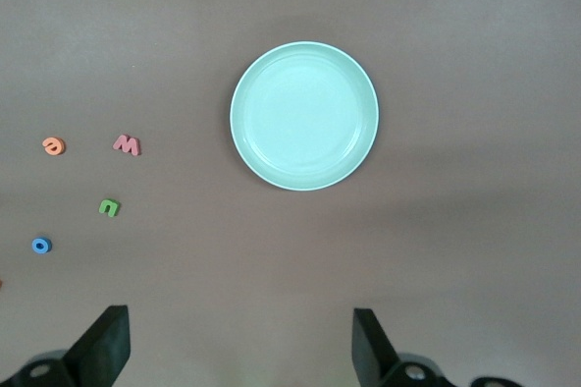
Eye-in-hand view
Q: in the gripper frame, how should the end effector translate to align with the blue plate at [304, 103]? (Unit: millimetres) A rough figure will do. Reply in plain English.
The end effector points straight at the blue plate after shifting 63 mm to the right and 120 mm up.

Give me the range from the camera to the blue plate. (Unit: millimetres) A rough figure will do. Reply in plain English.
The distance from the camera to the blue plate is 525 mm.

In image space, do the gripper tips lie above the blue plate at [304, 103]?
No.

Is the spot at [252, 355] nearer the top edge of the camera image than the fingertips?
No.

